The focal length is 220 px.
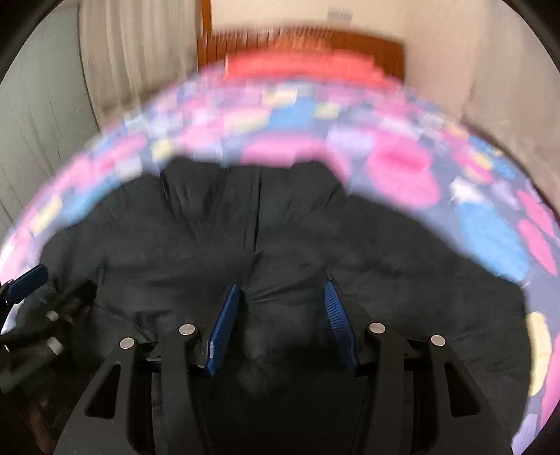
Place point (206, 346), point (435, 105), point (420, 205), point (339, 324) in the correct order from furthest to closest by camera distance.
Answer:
point (435, 105) → point (420, 205) → point (339, 324) → point (206, 346)

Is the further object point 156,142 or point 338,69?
point 338,69

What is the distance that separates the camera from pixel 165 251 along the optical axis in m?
0.14

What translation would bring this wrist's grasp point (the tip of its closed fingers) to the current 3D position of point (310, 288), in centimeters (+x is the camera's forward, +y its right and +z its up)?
(0.2, 1.6, 0.4)

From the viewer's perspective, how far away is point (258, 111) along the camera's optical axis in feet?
1.46

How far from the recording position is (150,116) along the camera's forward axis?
56.9cm

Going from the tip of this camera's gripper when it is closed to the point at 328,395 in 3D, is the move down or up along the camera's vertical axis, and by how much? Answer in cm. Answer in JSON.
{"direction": "down", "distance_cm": 4.6}

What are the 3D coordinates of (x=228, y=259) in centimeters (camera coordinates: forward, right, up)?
(14.6, -3.8, -1.7)

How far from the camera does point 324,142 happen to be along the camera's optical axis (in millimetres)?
311

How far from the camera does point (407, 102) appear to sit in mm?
626

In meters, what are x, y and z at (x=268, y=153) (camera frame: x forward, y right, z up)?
(0.296, -0.021, 0.119)

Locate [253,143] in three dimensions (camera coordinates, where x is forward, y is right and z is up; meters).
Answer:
(0.322, -0.048, 0.149)

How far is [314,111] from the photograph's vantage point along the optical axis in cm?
43.1

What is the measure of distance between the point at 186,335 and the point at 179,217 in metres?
0.12

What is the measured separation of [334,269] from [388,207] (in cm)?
8.4

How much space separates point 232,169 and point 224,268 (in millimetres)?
114

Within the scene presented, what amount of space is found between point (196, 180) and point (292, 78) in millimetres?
931

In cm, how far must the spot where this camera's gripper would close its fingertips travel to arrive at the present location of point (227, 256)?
5.0

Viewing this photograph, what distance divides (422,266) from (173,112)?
74.1 cm

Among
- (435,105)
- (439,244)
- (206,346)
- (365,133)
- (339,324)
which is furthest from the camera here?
(435,105)

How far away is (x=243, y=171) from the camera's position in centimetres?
20.8

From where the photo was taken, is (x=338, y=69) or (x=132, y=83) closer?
(x=338, y=69)

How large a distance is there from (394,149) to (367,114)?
19.7 cm

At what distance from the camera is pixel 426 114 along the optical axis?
0.53 metres

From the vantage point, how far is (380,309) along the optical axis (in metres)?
0.12

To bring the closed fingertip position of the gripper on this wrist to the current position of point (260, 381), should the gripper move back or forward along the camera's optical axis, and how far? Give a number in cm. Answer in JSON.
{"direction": "back", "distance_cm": 3.6}

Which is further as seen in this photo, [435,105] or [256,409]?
[435,105]
